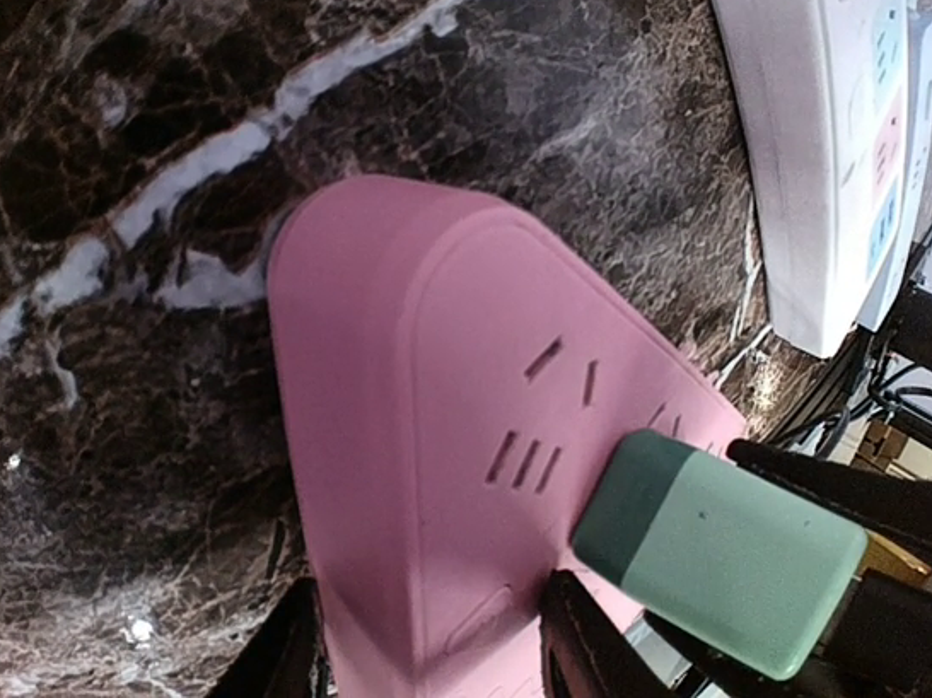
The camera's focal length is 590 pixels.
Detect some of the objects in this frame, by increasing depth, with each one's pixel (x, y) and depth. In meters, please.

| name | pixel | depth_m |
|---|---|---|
| pink plastic object | [458, 384] | 0.065 |
| green plastic block | [750, 567] | 0.068 |

